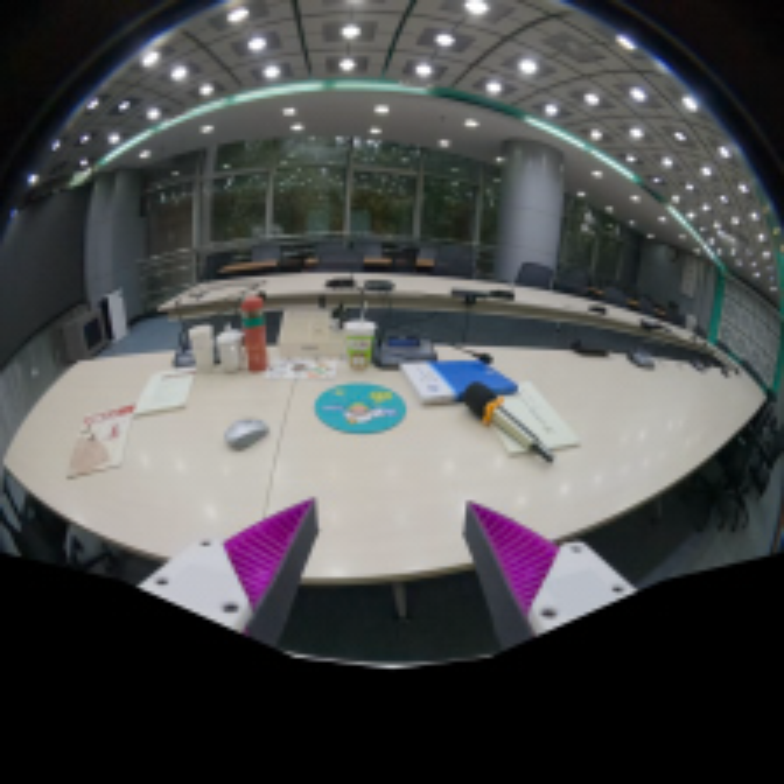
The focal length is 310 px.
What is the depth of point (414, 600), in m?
1.027
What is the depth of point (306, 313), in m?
1.029
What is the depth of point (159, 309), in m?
1.739
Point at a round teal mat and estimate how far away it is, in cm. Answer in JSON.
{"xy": [362, 411], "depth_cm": 71.9}
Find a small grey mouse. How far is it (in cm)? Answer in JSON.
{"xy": [246, 435], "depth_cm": 56.6}
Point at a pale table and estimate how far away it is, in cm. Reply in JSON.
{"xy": [386, 491], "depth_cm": 50.7}
